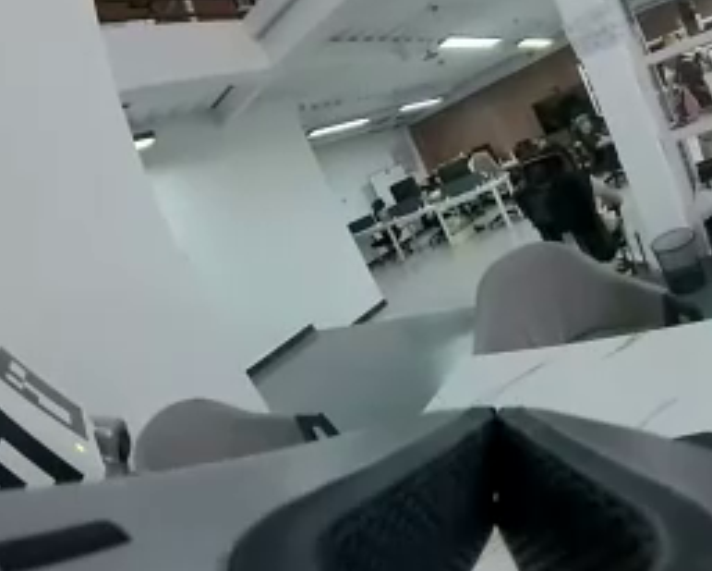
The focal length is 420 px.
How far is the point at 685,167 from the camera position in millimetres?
1733

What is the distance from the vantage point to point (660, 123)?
5.199ft

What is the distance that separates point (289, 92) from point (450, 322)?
3212 mm

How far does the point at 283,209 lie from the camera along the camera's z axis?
4593 millimetres

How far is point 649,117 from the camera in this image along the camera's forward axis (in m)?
1.544

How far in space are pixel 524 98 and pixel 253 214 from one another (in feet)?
12.462

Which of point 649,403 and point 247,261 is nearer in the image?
point 649,403

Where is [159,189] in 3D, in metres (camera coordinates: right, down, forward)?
(-1.863, -0.824, 3.924)

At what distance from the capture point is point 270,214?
4497 millimetres

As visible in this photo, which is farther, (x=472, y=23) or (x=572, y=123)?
(x=572, y=123)

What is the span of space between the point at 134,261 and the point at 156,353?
9.95 inches

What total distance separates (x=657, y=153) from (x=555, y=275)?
1331 millimetres

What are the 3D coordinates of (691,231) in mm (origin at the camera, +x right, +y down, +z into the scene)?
(1606, -214, 1588)

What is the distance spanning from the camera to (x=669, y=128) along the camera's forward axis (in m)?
1.591

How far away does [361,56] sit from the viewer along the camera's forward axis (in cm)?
385.8

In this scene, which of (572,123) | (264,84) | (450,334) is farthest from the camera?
(572,123)

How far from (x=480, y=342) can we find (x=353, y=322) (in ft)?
13.048

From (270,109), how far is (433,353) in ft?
10.791

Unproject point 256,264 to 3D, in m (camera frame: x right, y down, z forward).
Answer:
(-1.005, -0.195, 4.383)

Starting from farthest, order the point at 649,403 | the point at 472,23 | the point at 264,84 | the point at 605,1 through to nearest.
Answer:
the point at 472,23 > the point at 264,84 > the point at 605,1 > the point at 649,403

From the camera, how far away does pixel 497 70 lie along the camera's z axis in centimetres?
487.5

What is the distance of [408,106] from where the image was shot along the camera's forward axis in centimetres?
506.9

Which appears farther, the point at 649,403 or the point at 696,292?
the point at 696,292
